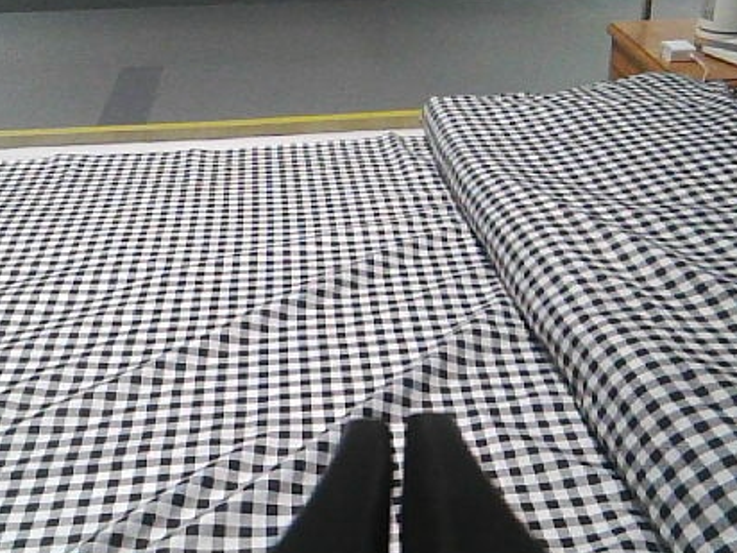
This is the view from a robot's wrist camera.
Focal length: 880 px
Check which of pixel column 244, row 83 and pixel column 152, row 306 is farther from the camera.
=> pixel column 244, row 83
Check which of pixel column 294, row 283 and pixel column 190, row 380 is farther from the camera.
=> pixel column 294, row 283
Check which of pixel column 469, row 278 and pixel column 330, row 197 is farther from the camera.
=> pixel column 330, row 197
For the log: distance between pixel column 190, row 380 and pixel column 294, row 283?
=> 20.6 centimeters
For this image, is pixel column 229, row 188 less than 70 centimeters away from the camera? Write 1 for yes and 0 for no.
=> 0
